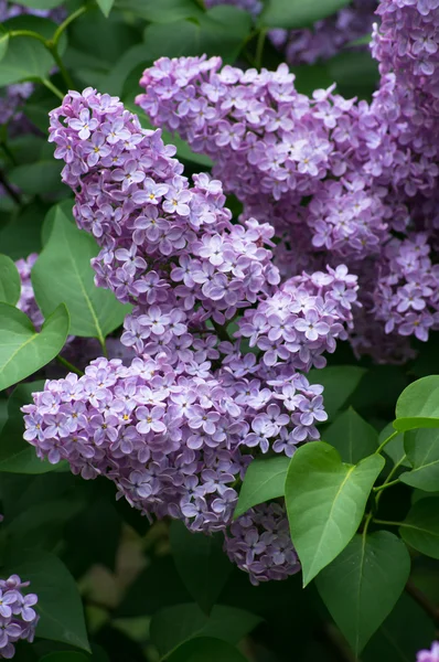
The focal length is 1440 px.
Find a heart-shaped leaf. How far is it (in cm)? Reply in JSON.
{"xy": [75, 281], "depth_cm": 90.8}
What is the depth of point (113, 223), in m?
0.76
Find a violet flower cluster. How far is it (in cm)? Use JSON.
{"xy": [185, 337], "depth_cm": 78.1}
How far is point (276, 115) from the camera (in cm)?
87.6
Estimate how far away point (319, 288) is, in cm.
80.7
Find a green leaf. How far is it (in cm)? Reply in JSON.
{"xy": [325, 502], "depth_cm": 71.5}
